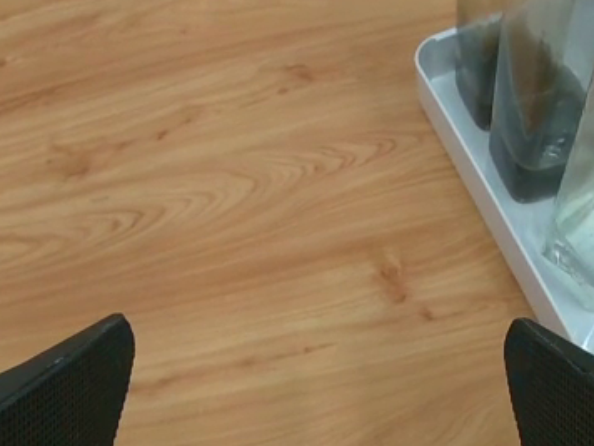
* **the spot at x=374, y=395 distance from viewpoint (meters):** 0.378
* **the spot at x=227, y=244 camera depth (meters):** 0.443
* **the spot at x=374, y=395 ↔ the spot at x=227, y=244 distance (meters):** 0.142
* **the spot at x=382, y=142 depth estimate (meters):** 0.452
